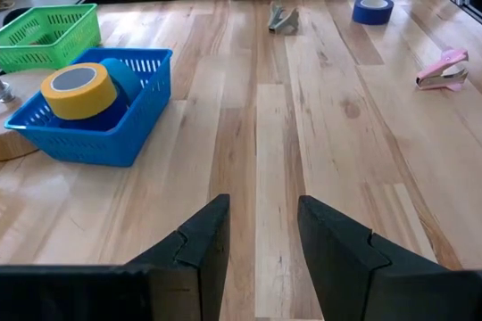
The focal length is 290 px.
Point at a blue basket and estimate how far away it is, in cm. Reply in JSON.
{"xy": [110, 147], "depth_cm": 26.8}
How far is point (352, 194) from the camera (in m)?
0.257
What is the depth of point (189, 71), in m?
0.435
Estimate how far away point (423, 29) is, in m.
0.483
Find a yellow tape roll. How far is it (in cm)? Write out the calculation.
Pixel: (78, 90)
Endpoints: (49, 105), (109, 77)
Size in the image = sqrt((109 - 49)^2 + (105 - 77)^2) = 66 px
Physical size: about 6.0 cm
Distance from the camera = focal length * physical size / size in the image = 290 * 6.0 / 66 = 26.4 cm
